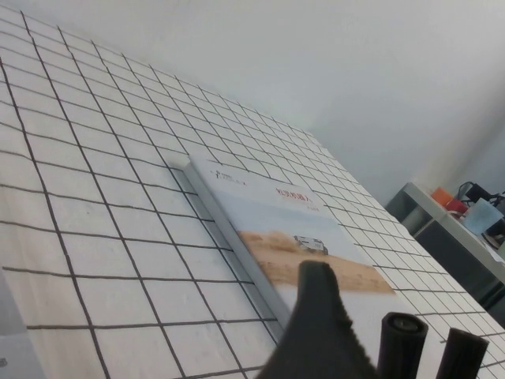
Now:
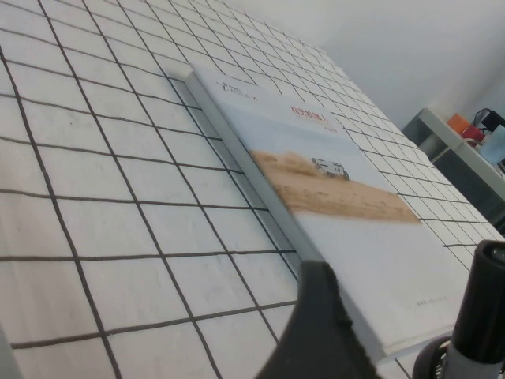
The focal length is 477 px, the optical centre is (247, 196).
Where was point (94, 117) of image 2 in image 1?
[106, 206]
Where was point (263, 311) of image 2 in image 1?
[245, 373]
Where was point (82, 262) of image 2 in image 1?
[96, 330]
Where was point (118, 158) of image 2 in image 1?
[126, 241]
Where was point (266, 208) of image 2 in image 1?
[251, 282]
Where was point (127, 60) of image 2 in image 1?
[135, 154]
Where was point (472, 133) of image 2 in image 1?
[455, 205]
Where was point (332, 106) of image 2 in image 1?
[317, 185]
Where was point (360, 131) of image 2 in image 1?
[342, 208]
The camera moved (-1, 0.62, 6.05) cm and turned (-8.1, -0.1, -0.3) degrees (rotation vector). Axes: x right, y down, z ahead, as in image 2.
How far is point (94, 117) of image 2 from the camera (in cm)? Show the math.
Same point in image 1: (106, 206)
Lens distortion: small
Without the rotation = (106, 206) rotated by (8.1, 0.1, 0.3) degrees = (106, 138)
Disparity in y = 138 - 117 = 21 px
Pixels from centre = 138 - 196 = -58 px
Depth = (focal length * move down - pixels from centre * move ahead) / disparity = (477 * 0.62 - (-58) * 6.05) / 21 = (295.74 - (-350.9)) / 21 = 646.64 / 21 = 30.8 cm
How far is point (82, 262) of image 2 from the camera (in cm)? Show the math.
Same point in image 1: (96, 330)
Lens distortion: small
Without the rotation = (96, 330) rotated by (8.1, 0.1, 0.3) degrees = (101, 259)
Disparity in x = 101 - 82 = 19 px
Pixels from centre = 101 - 247 = -146 px
Depth = (focal length * move right - pixels from centre * move ahead) / disparity = (477 * (-1) - (-146) * 6.05) / 19 = (-477 - (-883.3)) / 19 = 406.3 / 19 = 21.4 cm
